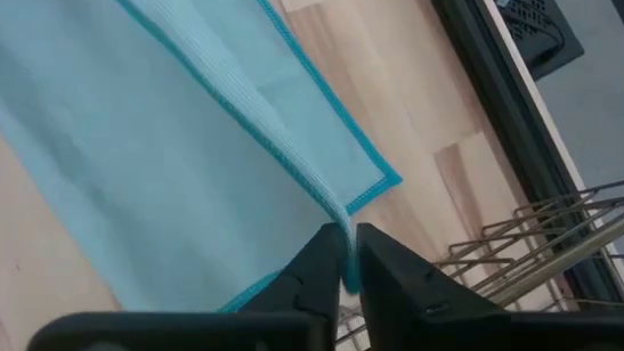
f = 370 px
Q1. I need the approach-axis distance from the fingertips to the pale blue microfiber towel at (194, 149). Use millimeters. A rough figure will do. Use a full sentence.
A1. The pale blue microfiber towel lies ahead of the gripper tips, along the gripper axis, by 102mm.

Q2. lateral offset of the pale blue microfiber towel from the gripper fingers? Use millimeters. A rough figure will do. Use a full sentence.
A2. The arm's lateral step to align the jaws with the pale blue microfiber towel is 77mm to the left.

